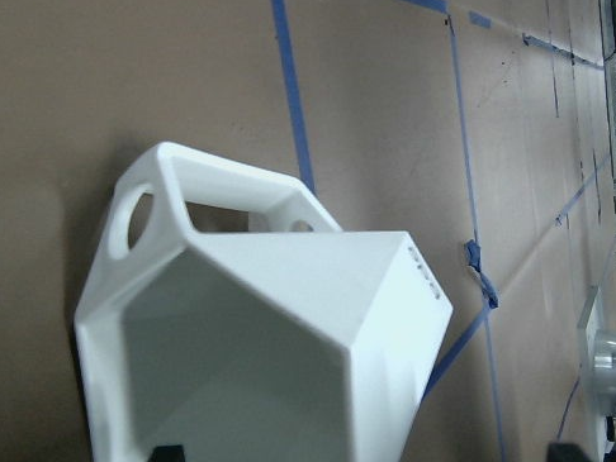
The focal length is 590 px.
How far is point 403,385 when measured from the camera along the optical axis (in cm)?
14.2

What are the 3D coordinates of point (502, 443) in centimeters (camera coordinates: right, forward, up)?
(16.5, 49.1, -18.1)

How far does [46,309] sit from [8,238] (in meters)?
0.02

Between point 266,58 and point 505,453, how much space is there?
41.5cm

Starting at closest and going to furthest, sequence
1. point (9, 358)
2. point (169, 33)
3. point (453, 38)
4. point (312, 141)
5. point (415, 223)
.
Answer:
point (9, 358)
point (169, 33)
point (312, 141)
point (415, 223)
point (453, 38)

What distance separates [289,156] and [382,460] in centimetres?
14.4

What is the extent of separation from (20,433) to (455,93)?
381mm

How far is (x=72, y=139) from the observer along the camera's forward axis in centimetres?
15.5

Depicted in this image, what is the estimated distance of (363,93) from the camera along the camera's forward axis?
11.95 inches

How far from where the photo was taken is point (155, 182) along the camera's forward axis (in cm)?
14.7

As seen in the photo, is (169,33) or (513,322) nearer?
(169,33)

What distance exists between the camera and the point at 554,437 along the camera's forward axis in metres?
0.70

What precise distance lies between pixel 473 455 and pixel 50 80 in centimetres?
38.6

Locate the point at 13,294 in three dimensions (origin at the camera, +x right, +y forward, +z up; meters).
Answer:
(-0.069, 0.138, -0.015)

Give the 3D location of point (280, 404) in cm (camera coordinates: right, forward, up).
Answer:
(-0.6, 12.7, -3.8)

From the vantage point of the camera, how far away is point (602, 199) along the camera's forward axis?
4.470 ft

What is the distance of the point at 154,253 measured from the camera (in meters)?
0.13

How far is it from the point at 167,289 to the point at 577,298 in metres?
0.92

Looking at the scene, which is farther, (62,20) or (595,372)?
(595,372)

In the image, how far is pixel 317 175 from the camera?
0.26 m

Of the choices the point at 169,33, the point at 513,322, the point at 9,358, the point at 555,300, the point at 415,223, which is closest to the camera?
the point at 9,358

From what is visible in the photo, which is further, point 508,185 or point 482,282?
point 508,185

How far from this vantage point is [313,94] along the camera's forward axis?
26.2cm
